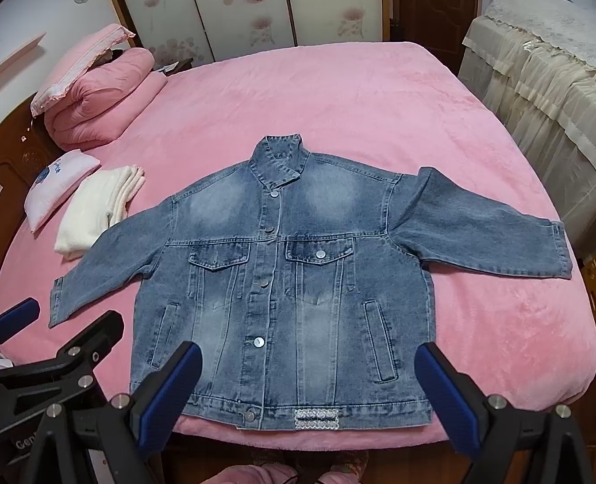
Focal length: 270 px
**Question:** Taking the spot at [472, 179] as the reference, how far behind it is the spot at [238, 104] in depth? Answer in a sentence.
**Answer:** Taking the spot at [472, 179] as the reference, the spot at [238, 104] is farther away by 38.8 cm.

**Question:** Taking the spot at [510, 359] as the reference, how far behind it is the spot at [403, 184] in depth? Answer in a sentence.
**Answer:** Taking the spot at [510, 359] as the reference, the spot at [403, 184] is farther away by 20.8 cm.

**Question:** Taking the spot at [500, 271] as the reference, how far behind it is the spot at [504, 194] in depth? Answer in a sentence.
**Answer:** Taking the spot at [500, 271] as the reference, the spot at [504, 194] is farther away by 9.5 cm.

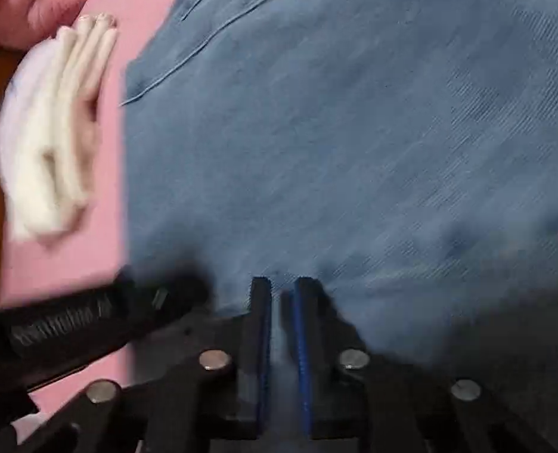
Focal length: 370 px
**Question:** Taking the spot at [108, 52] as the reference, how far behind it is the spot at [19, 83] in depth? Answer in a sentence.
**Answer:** Taking the spot at [108, 52] as the reference, the spot at [19, 83] is farther away by 29.8 cm.

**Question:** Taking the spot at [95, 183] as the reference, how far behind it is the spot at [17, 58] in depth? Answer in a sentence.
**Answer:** Taking the spot at [95, 183] as the reference, the spot at [17, 58] is farther away by 60.6 cm.

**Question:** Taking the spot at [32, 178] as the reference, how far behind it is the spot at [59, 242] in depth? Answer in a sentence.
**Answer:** Taking the spot at [32, 178] as the reference, the spot at [59, 242] is farther away by 8.2 cm.

